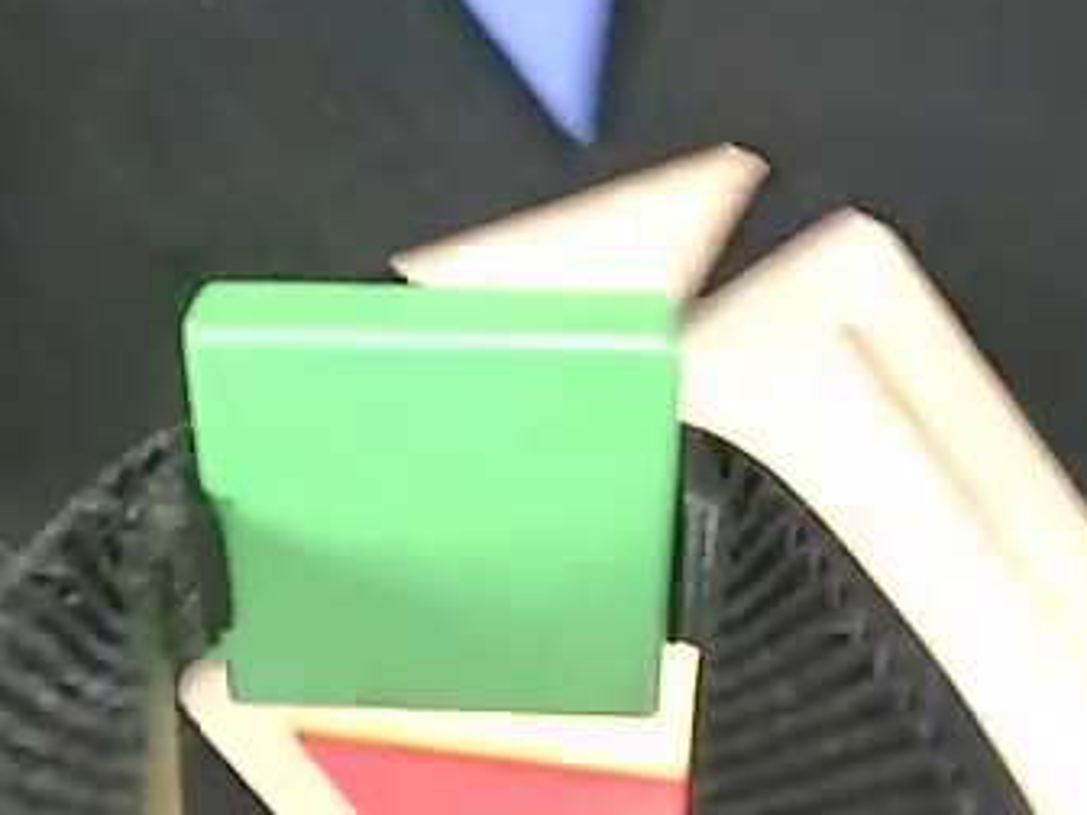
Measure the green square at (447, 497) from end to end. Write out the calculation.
Physical size: about 3.8 cm
Edge pixels: (205, 489), (674, 506)
Apparent size = sqrt((674 - 205)^2 + (506 - 489)^2) = 469 px
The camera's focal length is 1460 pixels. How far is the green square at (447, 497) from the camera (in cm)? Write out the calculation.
Distance from the camera = focal length * physical size / apparent size = 1460 * 3.8 / 469 = 11.8 cm
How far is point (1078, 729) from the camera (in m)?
0.220
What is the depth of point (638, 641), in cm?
12.2
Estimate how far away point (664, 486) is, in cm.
11.7
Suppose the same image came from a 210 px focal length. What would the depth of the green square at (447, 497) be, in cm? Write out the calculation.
Distance from the camera = focal length * physical size / apparent size = 210 * 3.8 / 469 = 1.7 cm
